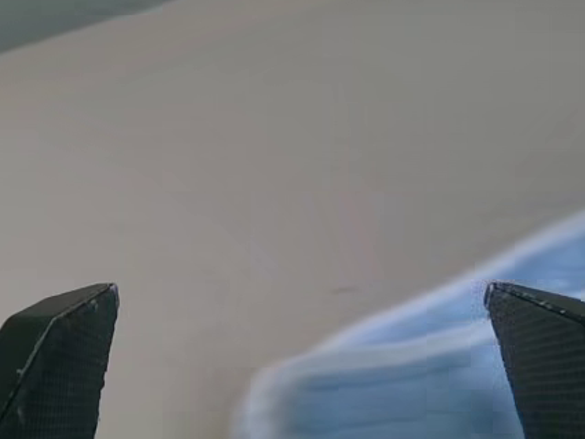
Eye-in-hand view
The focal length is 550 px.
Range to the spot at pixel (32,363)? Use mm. 62 mm.
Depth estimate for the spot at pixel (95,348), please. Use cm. 8.6 cm.
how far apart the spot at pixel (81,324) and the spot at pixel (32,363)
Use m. 0.017 m.
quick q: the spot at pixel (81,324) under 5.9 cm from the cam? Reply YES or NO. NO.
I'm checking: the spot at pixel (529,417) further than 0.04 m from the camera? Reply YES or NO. YES.
